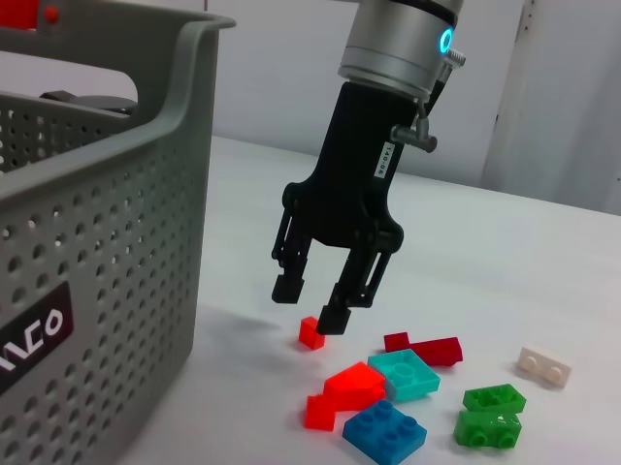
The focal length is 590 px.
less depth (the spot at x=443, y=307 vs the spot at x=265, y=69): The spot at x=443, y=307.
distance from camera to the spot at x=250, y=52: 80.0 centimetres.
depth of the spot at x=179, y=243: 28.7 centimetres.
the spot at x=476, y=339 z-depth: 41.7 centimetres.
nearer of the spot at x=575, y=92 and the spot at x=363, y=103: The spot at x=363, y=103.
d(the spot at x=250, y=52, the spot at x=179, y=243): 57.2 centimetres.
